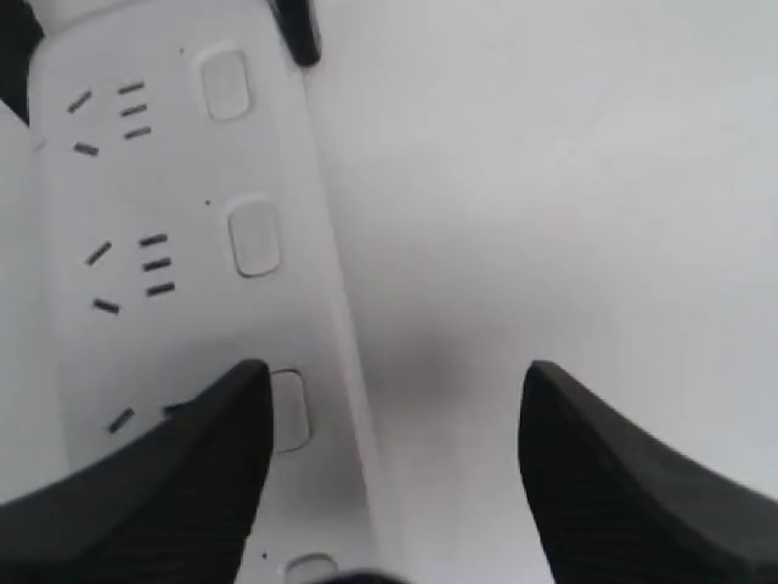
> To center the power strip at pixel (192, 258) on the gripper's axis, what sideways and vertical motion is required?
Left by 0.049 m; up by 0.024 m.
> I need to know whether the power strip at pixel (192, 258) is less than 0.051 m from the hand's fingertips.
Nope.
